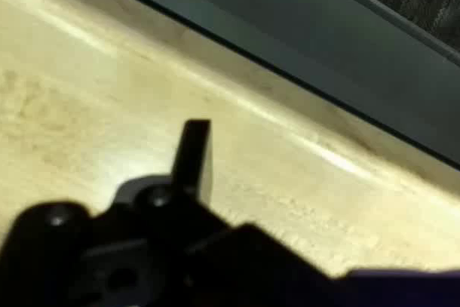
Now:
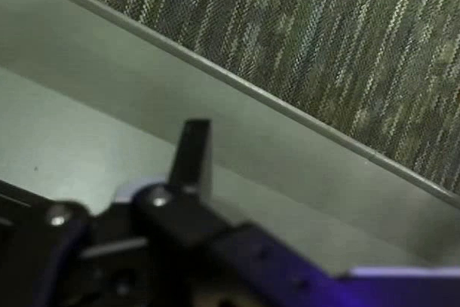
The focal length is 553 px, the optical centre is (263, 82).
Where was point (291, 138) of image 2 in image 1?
[371, 31]
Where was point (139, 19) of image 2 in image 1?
out of view
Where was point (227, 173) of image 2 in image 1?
[306, 61]
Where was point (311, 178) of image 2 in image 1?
[388, 72]
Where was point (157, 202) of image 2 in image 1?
on the gripper
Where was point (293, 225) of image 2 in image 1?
[366, 115]
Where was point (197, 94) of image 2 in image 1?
out of view
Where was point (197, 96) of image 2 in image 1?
out of view
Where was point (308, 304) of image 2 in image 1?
on the gripper
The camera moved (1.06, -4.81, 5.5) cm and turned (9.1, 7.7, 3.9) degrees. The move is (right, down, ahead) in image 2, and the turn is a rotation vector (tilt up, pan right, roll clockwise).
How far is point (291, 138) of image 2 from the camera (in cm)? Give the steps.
Match in image 1: (371, 31)
Lens distortion: small
Corrected for the turn = (371, 31) rotated by (-9.1, -7.7, -3.9) degrees = (294, 115)
Shift in y = 115 - 138 = -23 px
Pixels from centre = 115 - 82 = 33 px
Depth = (focal length × move down - pixels from centre × move ahead) / shift = (553 × (-4.81) - 33 × 5.5) / (-23) = (-2659.93 - 181.5) / (-23) = -2841.43 / (-23) = 123.5 cm
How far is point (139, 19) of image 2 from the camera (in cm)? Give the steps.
Match in image 1: out of view, so can't triangulate
Depth by eye ≈ 110.9 cm
